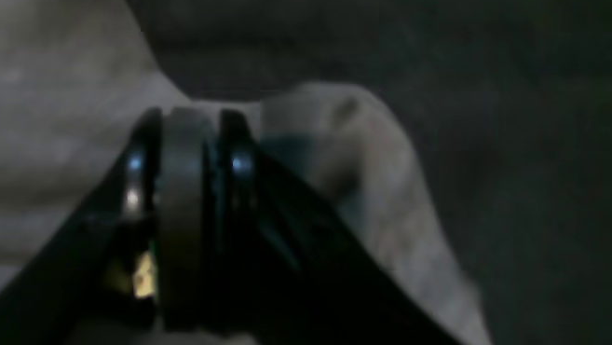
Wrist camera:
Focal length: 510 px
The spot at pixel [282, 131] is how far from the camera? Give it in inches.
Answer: 5.1 inches
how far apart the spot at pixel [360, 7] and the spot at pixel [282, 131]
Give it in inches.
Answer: 1.4 inches
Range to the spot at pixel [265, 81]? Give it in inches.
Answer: 5.1 inches
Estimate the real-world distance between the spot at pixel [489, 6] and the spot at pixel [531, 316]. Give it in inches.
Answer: 3.2 inches
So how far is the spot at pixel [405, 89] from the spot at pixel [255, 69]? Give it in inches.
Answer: 1.5 inches
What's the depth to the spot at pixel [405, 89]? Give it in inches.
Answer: 5.3 inches
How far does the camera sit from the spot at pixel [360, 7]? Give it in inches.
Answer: 5.1 inches
